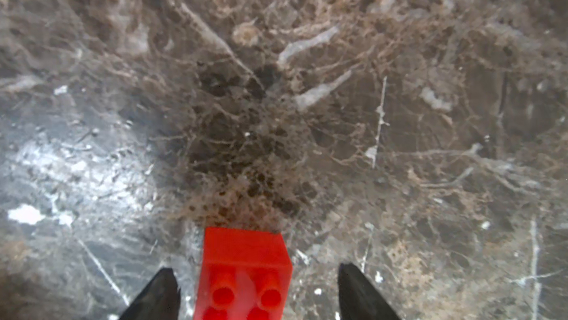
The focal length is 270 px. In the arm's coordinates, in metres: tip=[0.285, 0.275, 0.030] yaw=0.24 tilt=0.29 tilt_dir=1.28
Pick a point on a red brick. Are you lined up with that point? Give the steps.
Red brick: pixel (242, 284)
Spot straight below the gripper: (259, 282)
Error right in the picture ≈ -0.007 m
Error up in the picture ≈ 0.002 m
Picture right, in the arm's axes = (cos(yaw), sin(yaw)) = (cos(0.24), sin(0.24)) = (0.971, 0.238)
Picture up, in the arm's axes = (-sin(yaw), cos(yaw)) = (-0.238, 0.971)
Move = error right × picture right + error up × picture up = -0.007 × (0.971, 0.238) + 0.002 × (-0.238, 0.971) = (-0.007, 0.000) m
New position = tip + move = (0.285, 0.275) + (-0.007, 0.000) = (0.278, 0.275) m
Distance to move = √((-0.007)² + 0.000²) = 0.007 m
Lined up (within 0.02 m)? 0.007 < 0.02, so yes
